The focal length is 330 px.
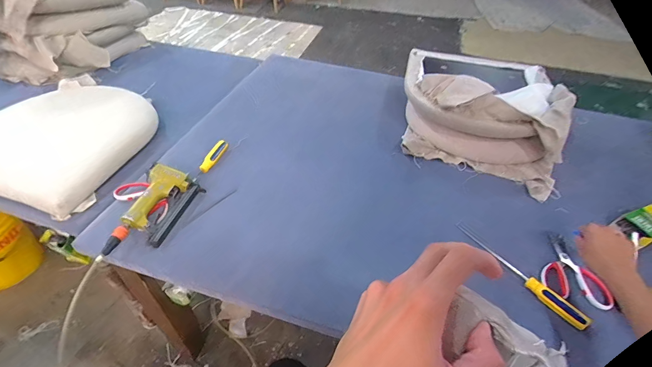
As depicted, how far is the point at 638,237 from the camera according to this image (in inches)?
28.68

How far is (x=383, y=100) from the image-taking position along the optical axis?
43.77 inches

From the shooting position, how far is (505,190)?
0.865 metres

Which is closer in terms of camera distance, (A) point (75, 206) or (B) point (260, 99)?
(A) point (75, 206)

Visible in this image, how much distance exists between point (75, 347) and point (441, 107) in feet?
5.241

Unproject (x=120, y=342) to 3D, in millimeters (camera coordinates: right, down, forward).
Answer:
(-802, 620, 1278)

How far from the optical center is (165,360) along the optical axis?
4.082 feet

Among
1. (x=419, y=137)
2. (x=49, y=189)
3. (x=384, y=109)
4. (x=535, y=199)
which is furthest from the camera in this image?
(x=384, y=109)

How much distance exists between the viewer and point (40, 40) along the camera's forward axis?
111.9cm

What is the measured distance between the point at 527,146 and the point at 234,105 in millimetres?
883

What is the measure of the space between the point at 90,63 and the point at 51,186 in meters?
0.735

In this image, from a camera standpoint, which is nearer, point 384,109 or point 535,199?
point 535,199

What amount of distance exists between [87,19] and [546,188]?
5.253 ft

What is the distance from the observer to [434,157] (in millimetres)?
929

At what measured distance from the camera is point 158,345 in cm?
128.4

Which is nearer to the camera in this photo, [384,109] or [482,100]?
[482,100]

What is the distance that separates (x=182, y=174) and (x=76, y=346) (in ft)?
3.398

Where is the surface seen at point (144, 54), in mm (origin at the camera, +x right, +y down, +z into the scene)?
(-790, -563, 1429)

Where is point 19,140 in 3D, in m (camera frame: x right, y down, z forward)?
(-0.758, -0.105, 0.810)

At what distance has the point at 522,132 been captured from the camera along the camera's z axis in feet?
2.704

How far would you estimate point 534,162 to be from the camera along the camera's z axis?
874 mm

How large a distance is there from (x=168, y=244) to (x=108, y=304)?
975 millimetres

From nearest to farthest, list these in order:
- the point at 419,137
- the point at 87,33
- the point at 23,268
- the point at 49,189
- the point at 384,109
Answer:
the point at 49,189 < the point at 419,137 < the point at 384,109 < the point at 87,33 < the point at 23,268
